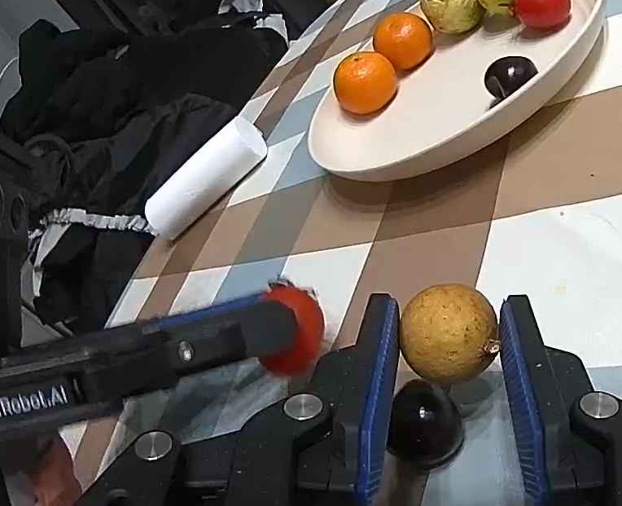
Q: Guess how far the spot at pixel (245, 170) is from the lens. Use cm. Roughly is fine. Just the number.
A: 45
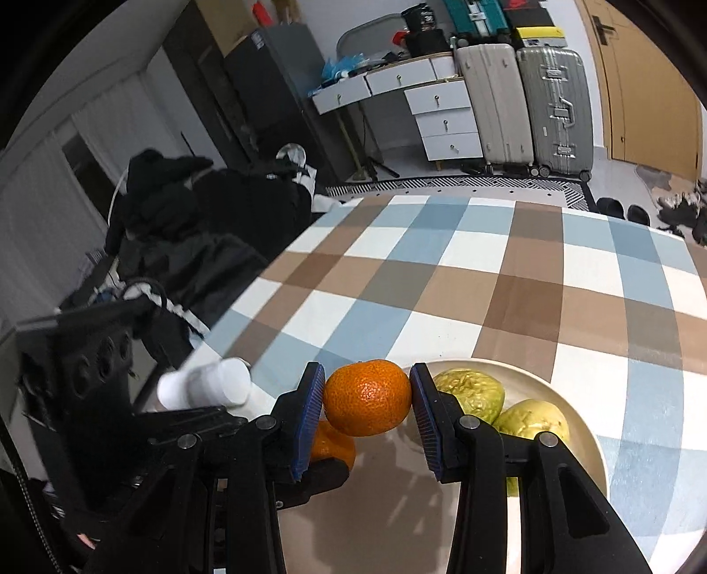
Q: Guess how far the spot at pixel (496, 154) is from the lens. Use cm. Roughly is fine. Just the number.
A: 148
